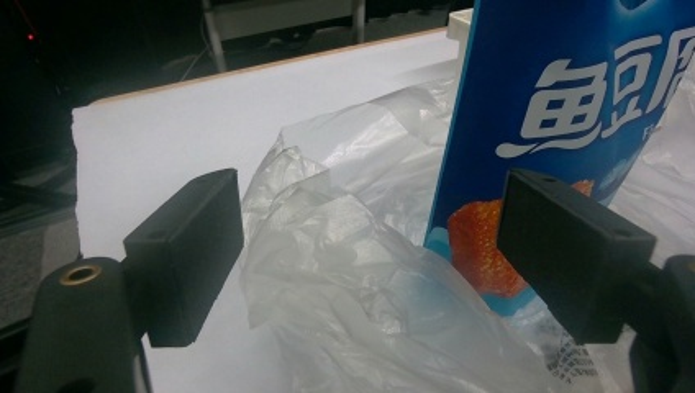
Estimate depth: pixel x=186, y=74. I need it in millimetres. Approximately 1736 millimetres
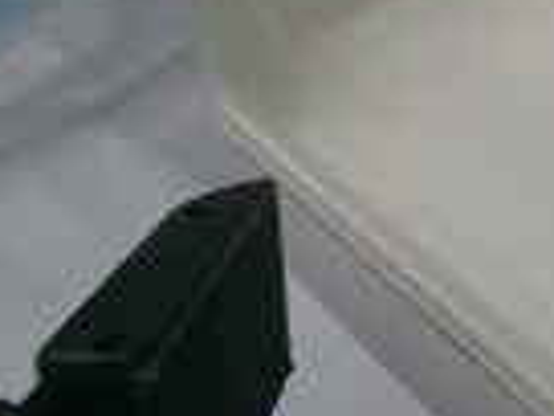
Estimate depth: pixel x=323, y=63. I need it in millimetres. Approximately 311 millimetres
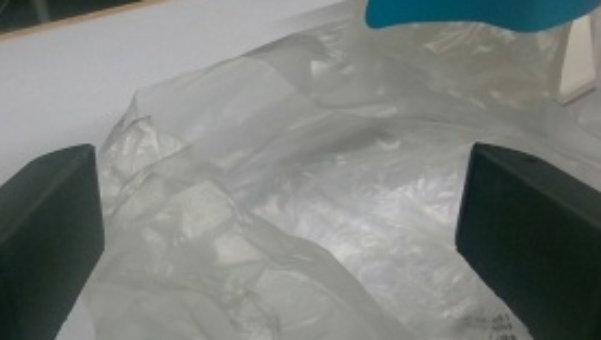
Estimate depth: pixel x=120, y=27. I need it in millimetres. Approximately 455 millimetres
